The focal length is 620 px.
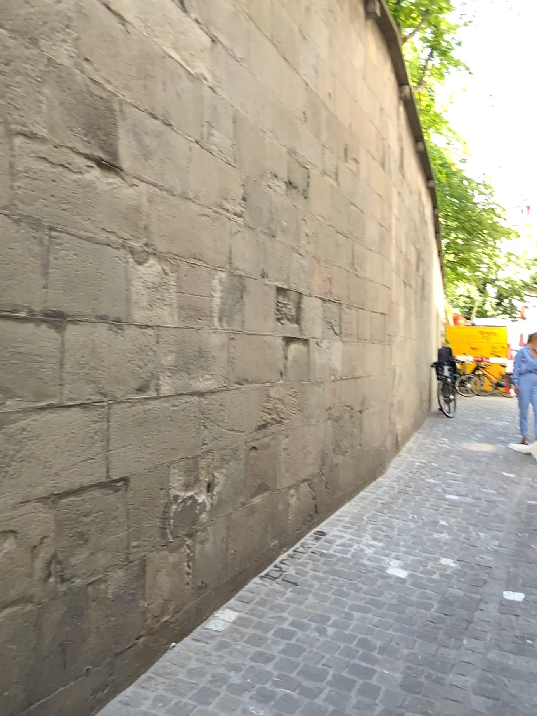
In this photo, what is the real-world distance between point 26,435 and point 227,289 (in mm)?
1460

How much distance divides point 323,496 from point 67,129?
3.27 meters

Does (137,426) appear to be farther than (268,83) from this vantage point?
No

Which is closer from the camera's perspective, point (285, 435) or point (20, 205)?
point (20, 205)

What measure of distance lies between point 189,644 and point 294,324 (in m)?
2.08

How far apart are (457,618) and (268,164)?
106 inches

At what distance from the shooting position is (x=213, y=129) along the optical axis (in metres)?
3.06

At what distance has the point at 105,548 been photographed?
2.31 m

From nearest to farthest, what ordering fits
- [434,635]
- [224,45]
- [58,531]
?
[58,531] → [434,635] → [224,45]

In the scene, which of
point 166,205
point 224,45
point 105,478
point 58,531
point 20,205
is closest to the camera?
point 20,205

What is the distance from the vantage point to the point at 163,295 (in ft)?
8.70

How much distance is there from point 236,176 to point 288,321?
41.7 inches

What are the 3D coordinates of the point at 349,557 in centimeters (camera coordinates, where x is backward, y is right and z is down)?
(-380, 50, 122)

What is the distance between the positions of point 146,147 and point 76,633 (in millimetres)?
1869

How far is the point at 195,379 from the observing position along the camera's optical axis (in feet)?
9.52

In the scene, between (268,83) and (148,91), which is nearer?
(148,91)

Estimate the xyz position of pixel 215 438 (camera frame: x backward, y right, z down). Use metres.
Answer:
(-3.09, -0.26, 0.40)

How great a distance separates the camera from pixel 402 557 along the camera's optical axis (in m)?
3.84

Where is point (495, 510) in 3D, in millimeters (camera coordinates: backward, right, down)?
(-4945, 1812, 1221)

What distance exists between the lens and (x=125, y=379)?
2411mm

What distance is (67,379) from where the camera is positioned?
2130 millimetres

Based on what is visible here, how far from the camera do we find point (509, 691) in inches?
96.3

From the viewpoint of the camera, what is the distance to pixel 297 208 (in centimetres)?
418
